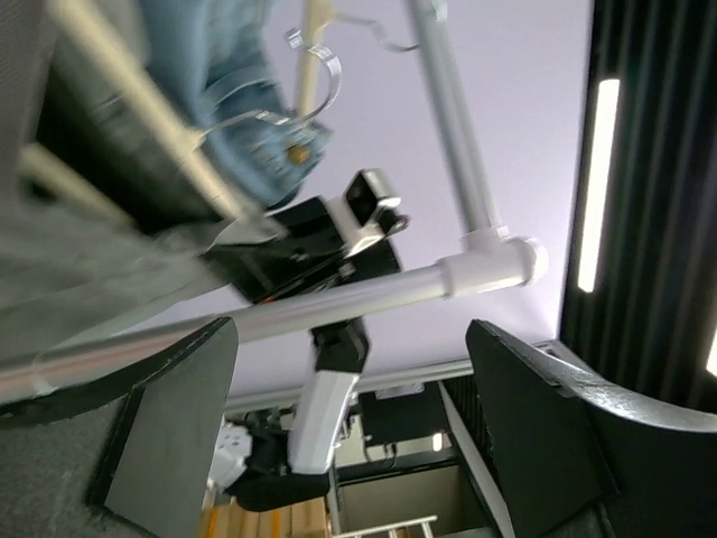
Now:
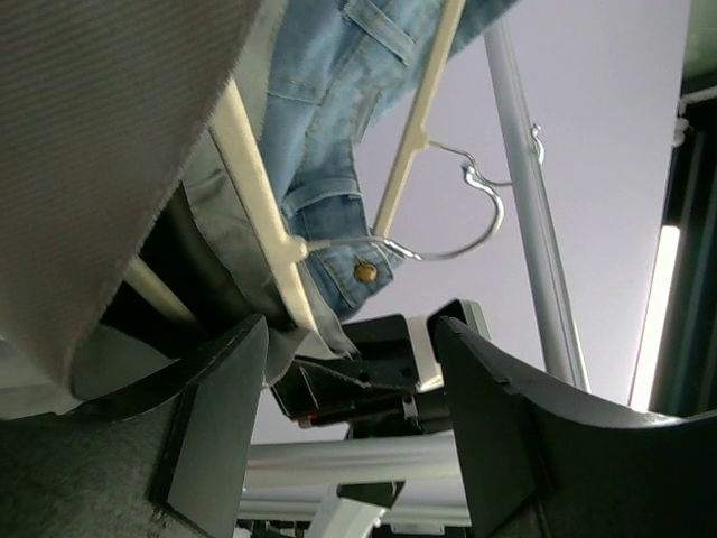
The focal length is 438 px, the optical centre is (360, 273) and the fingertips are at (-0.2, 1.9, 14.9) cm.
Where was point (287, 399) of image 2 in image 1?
[247, 288]
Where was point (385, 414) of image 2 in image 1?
[329, 279]
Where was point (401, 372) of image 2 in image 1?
[328, 240]
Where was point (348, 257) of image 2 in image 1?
[275, 143]
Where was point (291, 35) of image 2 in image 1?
out of view
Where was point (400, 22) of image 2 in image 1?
out of view
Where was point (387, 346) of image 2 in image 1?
[315, 224]
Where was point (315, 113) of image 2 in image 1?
[210, 2]
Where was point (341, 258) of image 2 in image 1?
[268, 145]
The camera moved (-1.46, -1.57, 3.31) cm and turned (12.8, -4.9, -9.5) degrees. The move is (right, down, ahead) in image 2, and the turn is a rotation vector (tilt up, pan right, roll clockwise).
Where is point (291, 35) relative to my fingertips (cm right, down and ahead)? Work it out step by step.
Same point in image 1: out of view, so can't triangulate
Depth ≈ 21.5 cm
Right of the camera = (x − centre x) × depth ÷ focal length = (291 − 360) × 21.5 ÷ 438 = -3.4 cm
Down from the camera = (y − centre y) × depth ÷ focal length = (35 − 273) × 21.5 ÷ 438 = -11.7 cm
Offset = (right, down, depth) − fingertips = (-3.4, -11.7, 21.5) − (-0.2, 1.9, 14.9) = (-3.2, -13.6, 6.6) cm
Would the fingertips close on that exact spot? no
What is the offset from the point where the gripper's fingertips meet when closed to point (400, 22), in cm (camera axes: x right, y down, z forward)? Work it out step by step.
Same point in image 1: out of view, so can't triangulate
Depth ≈ 23.4 cm
Right of the camera = (x − centre x) × depth ÷ focal length = (400 − 360) × 23.4 ÷ 438 = 2.1 cm
Down from the camera = (y − centre y) × depth ÷ focal length = (22 − 273) × 23.4 ÷ 438 = -13.4 cm
Offset = (right, down, depth) − fingertips = (2.1, -13.4, 23.4) − (-0.2, 1.9, 14.9) = (2.3, -15.3, 8.5) cm
Would the fingertips close on that exact spot? no
